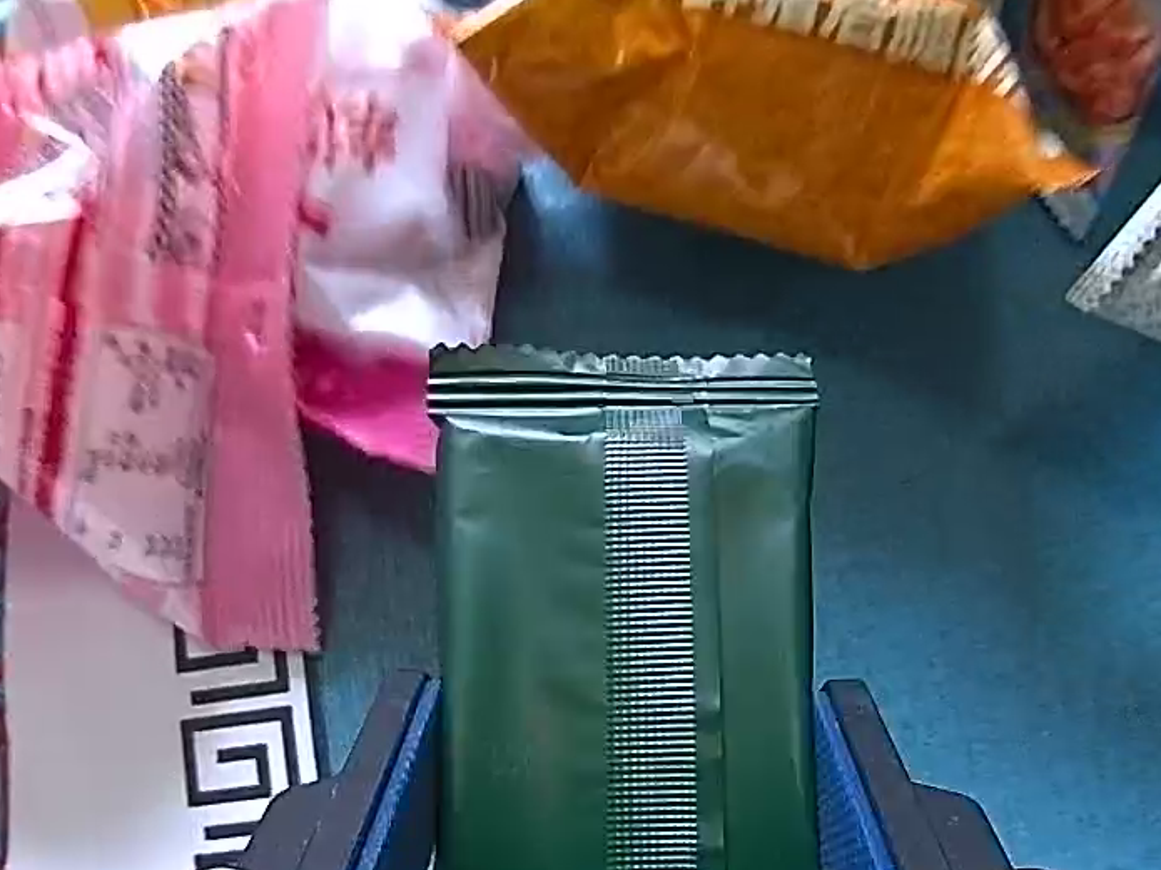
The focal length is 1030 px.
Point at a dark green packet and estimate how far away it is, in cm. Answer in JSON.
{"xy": [627, 693], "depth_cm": 10.9}
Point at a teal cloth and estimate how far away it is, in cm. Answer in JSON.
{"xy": [1049, 627], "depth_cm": 18.4}
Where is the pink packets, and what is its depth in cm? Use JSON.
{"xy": [81, 293], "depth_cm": 13.7}
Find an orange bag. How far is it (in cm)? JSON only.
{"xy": [765, 109], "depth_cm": 16.5}
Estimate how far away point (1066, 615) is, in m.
0.19
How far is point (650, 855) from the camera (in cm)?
10.5
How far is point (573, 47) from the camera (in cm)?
16.0
